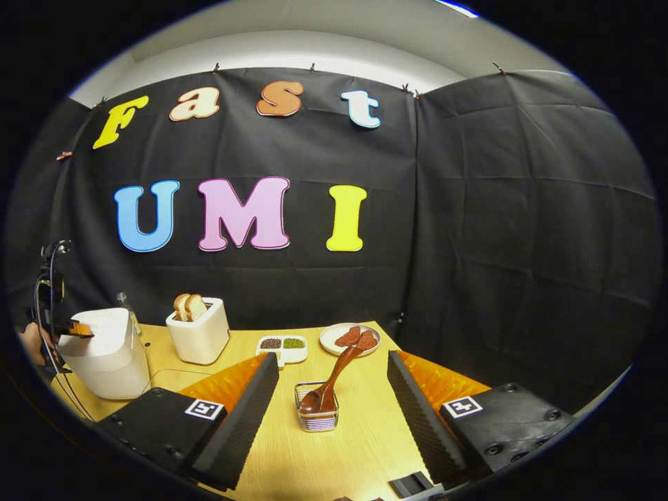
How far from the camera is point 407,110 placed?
100.7 centimetres

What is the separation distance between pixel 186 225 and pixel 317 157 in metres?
0.62

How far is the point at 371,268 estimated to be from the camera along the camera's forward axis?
1032 mm

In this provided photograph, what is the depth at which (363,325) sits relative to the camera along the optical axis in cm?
77.5

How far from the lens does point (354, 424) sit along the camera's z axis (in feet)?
1.06

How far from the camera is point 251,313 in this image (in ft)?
2.81

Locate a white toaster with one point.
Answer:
(199, 338)

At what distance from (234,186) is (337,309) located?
74.2 cm

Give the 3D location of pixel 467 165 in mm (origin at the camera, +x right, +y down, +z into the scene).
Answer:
(598, -432, 805)

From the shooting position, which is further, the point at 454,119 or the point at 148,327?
the point at 454,119

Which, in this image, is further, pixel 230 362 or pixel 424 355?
pixel 424 355

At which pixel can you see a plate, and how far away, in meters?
(333, 338), 0.713 meters

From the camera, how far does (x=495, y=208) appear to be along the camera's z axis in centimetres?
70.9

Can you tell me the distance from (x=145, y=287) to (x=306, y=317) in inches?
29.08

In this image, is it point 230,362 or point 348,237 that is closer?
point 230,362

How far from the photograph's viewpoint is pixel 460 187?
0.85 m

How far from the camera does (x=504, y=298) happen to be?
0.66 m

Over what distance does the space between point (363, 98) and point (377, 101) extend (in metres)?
0.09

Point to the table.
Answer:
(358,444)

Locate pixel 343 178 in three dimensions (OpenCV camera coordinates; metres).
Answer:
(0.041, -0.353, 0.923)
